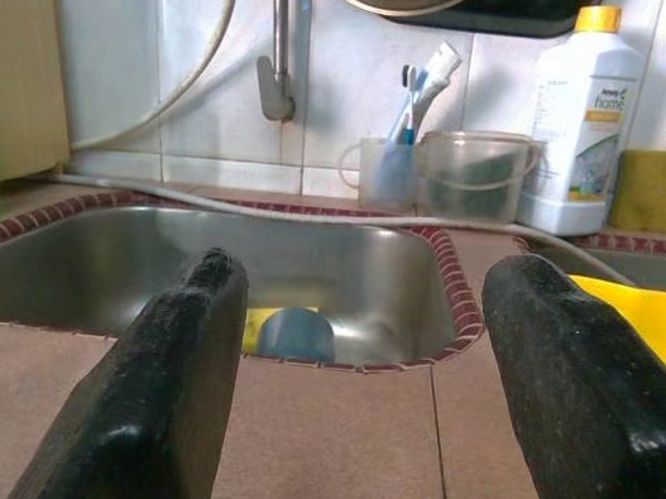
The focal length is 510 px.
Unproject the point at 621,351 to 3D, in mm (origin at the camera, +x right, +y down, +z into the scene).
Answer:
(37, 13, 66)

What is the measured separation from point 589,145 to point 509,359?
49.1 cm

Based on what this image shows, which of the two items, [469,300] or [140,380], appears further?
[469,300]

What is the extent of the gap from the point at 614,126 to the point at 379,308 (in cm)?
30.6

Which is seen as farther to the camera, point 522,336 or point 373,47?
point 373,47

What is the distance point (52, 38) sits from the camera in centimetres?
59.2

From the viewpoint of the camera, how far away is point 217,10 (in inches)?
23.64

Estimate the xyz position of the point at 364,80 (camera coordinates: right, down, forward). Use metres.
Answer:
(0.037, -0.202, 0.606)

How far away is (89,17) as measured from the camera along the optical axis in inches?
24.33

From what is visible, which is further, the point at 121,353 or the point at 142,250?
the point at 142,250

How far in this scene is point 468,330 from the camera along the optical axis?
1.049 ft

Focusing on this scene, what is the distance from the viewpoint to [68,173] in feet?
2.211

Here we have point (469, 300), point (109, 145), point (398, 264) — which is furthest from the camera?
point (109, 145)

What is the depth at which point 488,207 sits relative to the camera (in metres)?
0.520

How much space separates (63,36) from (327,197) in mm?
388

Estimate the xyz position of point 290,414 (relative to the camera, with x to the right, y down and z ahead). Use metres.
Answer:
(-0.019, 0.072, 0.222)

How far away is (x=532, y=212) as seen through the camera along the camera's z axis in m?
0.549

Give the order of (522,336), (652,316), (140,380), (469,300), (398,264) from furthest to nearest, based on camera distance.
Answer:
1. (398,264)
2. (469,300)
3. (652,316)
4. (522,336)
5. (140,380)

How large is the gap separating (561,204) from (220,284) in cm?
51.1

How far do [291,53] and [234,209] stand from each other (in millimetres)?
199

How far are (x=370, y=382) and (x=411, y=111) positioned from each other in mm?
361

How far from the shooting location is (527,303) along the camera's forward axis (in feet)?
0.278

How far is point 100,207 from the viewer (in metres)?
0.571
